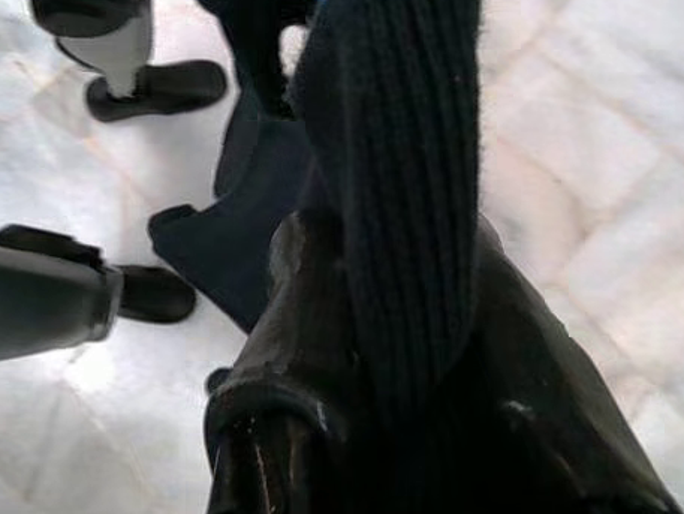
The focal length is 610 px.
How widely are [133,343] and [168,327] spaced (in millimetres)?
47

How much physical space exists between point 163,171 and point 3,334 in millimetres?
464

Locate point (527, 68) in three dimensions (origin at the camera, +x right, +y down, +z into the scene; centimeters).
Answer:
(26.9, -27.4, 86.5)

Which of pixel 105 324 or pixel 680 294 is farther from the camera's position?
pixel 680 294

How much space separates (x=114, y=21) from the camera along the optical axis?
463mm

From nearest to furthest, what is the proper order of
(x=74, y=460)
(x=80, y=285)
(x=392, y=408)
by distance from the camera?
(x=392, y=408) < (x=80, y=285) < (x=74, y=460)

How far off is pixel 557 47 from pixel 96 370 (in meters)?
0.777

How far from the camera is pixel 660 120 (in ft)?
2.882

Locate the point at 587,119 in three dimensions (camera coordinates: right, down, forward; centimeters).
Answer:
(35.4, -20.0, 86.7)

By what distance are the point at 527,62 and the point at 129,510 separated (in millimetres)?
803

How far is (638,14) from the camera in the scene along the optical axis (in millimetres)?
887

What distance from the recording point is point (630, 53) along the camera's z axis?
0.881 meters

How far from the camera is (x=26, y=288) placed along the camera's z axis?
37.0 centimetres

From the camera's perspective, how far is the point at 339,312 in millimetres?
65

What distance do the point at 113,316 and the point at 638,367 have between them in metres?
0.697

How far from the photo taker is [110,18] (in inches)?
17.95

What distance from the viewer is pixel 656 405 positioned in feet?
2.769

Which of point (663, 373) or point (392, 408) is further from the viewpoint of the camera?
point (663, 373)

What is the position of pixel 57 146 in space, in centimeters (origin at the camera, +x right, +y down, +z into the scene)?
(-37.8, -14.7, 78.4)

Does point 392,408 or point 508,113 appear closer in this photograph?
point 392,408

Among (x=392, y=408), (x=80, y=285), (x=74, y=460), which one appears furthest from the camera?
(x=74, y=460)

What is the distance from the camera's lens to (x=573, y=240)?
0.850 meters

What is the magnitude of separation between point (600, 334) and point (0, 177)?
830mm
